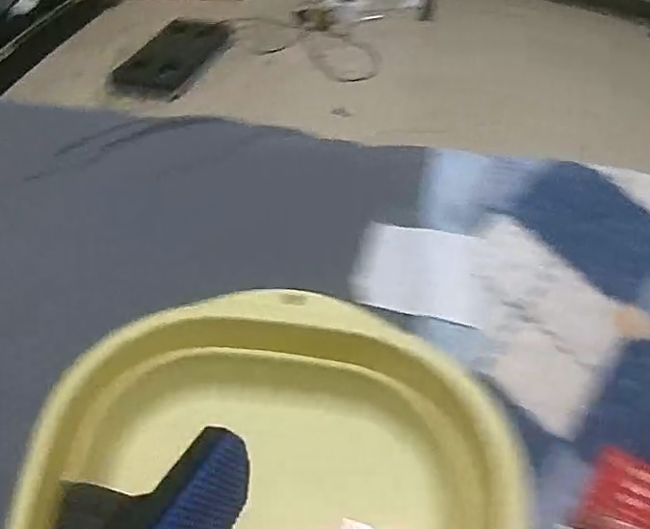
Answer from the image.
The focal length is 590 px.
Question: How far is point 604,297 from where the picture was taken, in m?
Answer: 0.364m

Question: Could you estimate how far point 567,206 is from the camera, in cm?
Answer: 41.4cm

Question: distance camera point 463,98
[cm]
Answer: 137.0cm

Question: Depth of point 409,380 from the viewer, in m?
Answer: 0.311m

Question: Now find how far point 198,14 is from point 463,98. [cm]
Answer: 86.6cm

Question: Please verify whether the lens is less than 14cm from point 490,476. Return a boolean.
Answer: false

